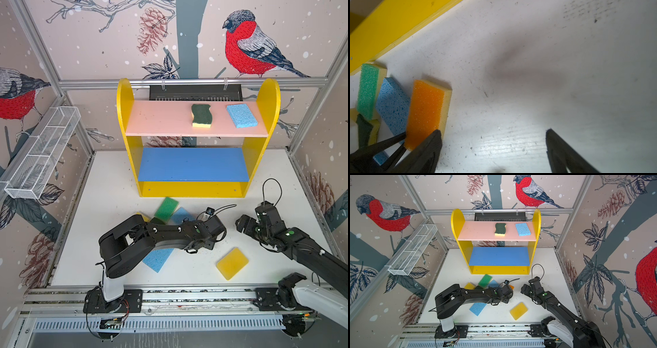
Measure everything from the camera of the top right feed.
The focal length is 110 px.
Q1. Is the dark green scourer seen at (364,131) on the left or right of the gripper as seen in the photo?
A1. left

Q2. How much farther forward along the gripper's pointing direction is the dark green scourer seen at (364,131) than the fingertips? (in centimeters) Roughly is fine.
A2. 12

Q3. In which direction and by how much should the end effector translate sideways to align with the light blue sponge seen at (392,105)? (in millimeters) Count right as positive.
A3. -207

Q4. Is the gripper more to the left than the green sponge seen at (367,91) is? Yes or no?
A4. No

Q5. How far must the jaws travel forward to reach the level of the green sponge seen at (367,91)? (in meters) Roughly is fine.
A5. 0.16

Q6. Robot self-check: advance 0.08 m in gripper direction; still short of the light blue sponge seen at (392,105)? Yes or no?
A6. Yes

